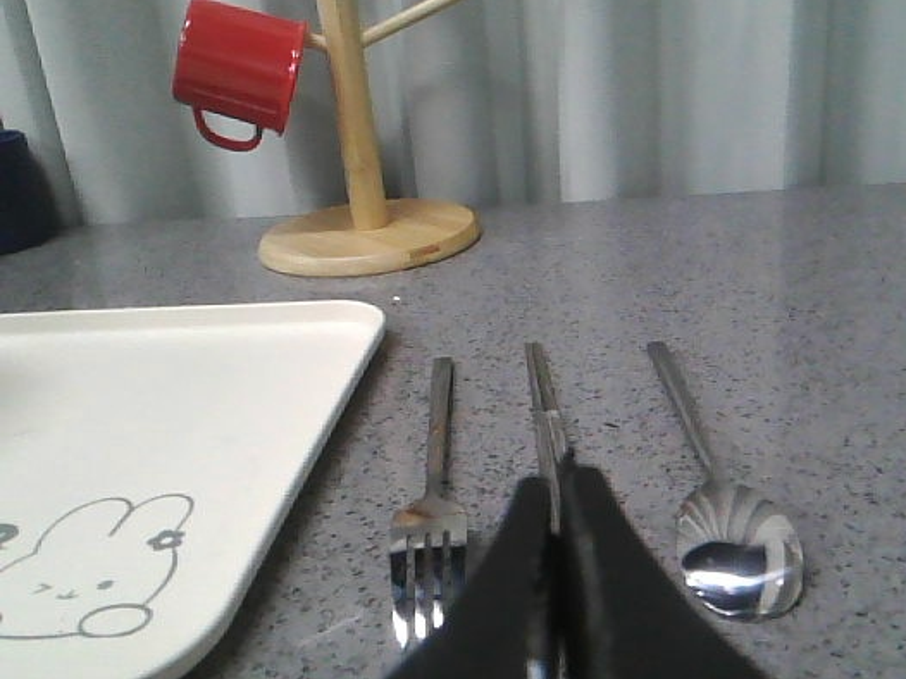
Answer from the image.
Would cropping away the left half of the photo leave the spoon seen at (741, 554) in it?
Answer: yes
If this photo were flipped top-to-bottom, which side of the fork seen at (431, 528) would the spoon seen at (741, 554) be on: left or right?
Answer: right
